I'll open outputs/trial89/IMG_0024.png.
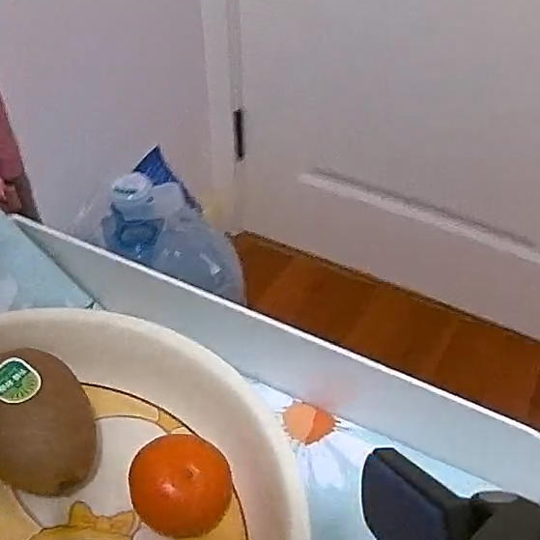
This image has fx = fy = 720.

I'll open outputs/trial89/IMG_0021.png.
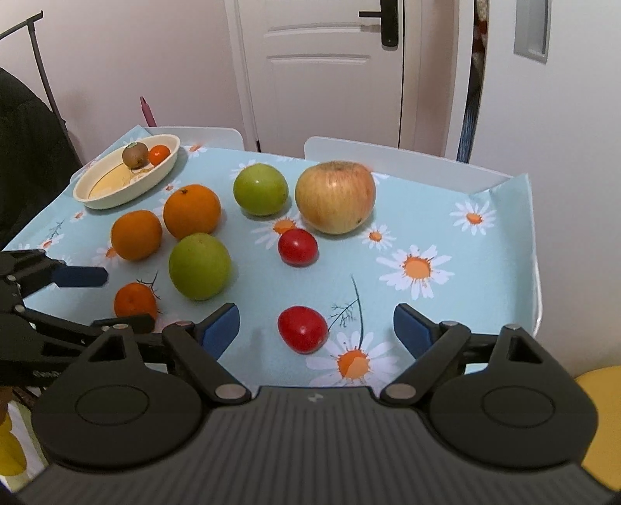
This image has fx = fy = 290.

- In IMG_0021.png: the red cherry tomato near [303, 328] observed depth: 18.1 cm.
